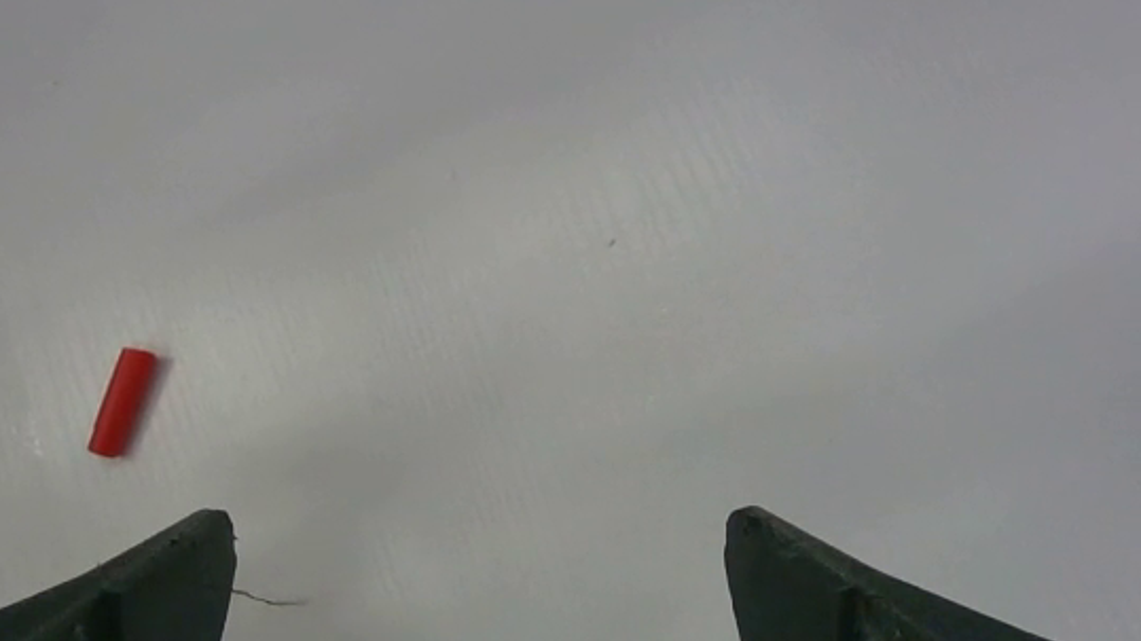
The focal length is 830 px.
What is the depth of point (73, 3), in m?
0.32
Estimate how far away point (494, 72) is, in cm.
29.1
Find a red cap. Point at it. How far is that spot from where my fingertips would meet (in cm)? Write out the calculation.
Where the fingertips would meet: pixel (477, 529), depth ≈ 15.0 cm
Red cap: pixel (134, 375), depth ≈ 30.0 cm
Ahead = object depth − fingertip depth = 30.0 − 15.0 = 15.0 cm
Right of the fingertips ≈ -12.5 cm
Down from the fingertips ≈ -3.9 cm
Straight-line distance = √(ahead² + right² + down²) = √(15.0² + (-12.5)² + (-3.9)²) = 19.9 cm
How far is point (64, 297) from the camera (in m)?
0.32
